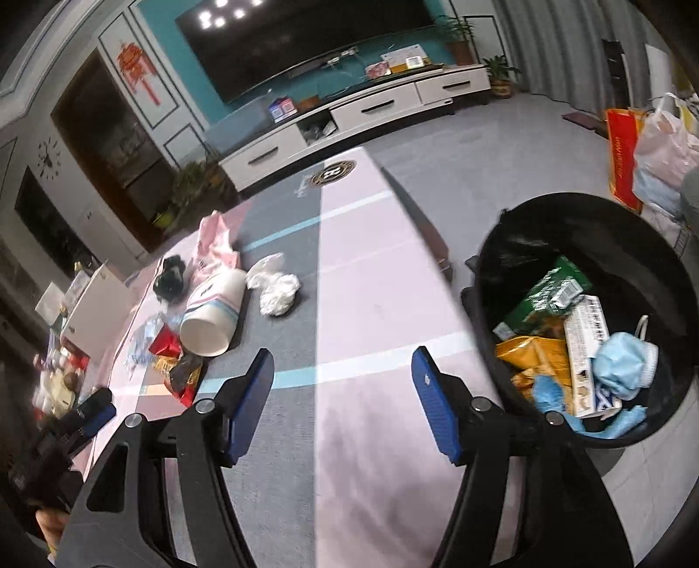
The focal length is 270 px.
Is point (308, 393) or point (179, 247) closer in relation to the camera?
point (308, 393)

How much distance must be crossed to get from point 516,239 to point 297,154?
5.730 feet

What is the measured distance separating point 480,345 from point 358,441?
97 mm

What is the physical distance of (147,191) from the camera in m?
2.576

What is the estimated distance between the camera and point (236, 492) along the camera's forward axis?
0.145 meters

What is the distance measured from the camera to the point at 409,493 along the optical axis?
114mm

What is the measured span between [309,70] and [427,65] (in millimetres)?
851

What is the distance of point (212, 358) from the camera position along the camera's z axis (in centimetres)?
24.8

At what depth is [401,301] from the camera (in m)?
0.206

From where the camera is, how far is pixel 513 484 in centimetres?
9.3

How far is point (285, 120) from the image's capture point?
1501 millimetres

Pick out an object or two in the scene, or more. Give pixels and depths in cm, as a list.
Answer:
- table (362, 271): 24.4 cm
- tissue (275, 288): 24.0 cm
- cup (214, 310): 23.1 cm
- bin (493, 279): 20.2 cm

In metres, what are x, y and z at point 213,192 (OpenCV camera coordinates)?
(-0.926, -0.638, 1.644)

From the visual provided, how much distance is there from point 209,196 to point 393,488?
1.930 metres

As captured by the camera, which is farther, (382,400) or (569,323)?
(569,323)

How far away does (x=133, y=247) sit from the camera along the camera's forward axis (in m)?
2.269

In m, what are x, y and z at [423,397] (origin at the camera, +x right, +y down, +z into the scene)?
(0.032, 0.047, 0.101)
